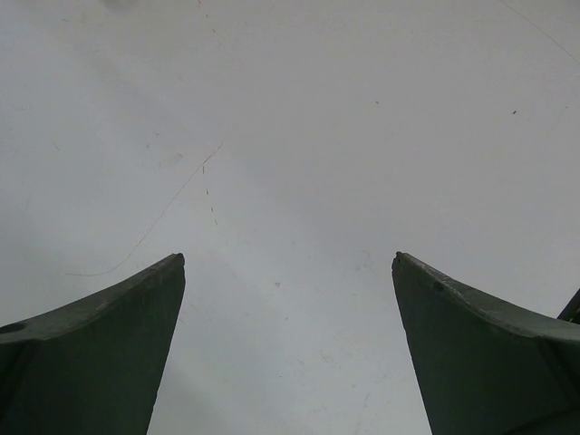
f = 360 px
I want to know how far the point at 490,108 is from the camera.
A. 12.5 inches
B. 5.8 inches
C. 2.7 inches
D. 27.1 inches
A.
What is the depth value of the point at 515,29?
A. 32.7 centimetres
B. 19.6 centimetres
A.
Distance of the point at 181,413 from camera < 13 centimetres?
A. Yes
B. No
B.
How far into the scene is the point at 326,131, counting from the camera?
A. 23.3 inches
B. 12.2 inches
B.
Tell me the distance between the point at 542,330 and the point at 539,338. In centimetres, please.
0.8 centimetres
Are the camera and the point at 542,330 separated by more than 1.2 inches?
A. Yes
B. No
A.
